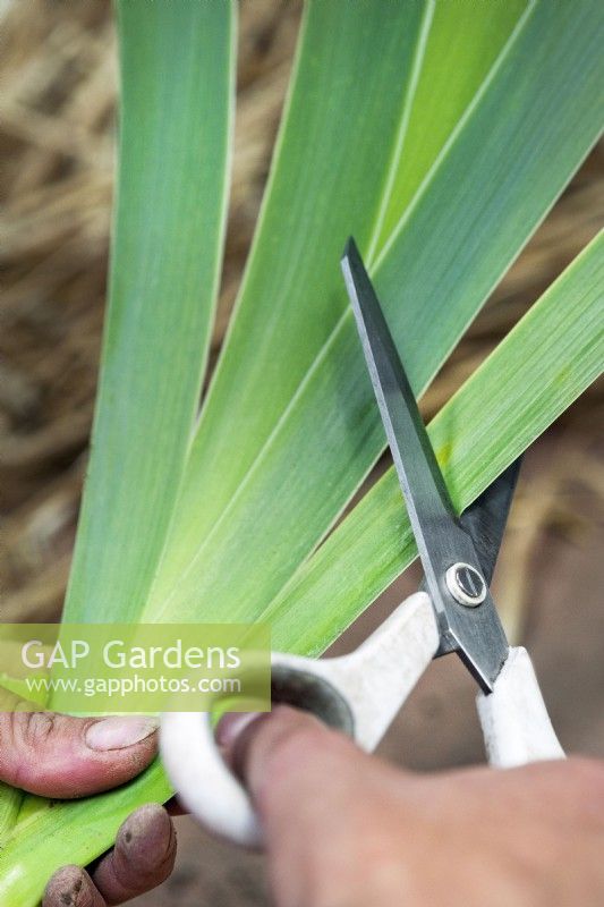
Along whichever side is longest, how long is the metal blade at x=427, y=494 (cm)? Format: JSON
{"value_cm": 10.7}
